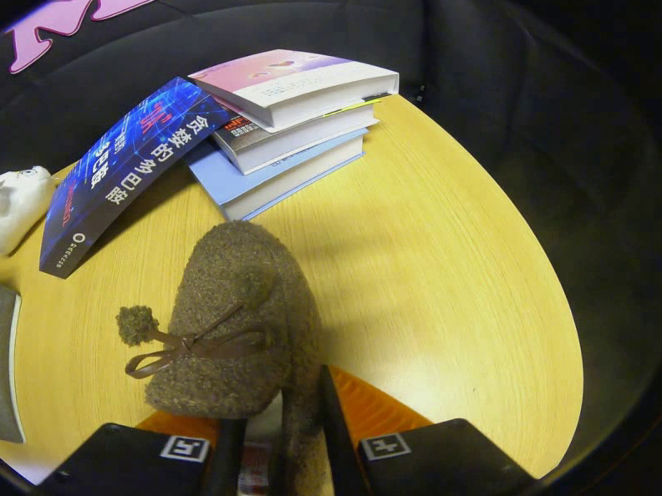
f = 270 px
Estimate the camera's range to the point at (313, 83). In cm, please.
approximately 19.6 cm
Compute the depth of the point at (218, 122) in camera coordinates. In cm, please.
approximately 20.3 cm
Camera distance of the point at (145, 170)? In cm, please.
approximately 19.4 cm
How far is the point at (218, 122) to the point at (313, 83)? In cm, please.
approximately 9.2 cm
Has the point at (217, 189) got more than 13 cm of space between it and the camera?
yes
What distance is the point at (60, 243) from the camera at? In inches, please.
approximately 6.8 in
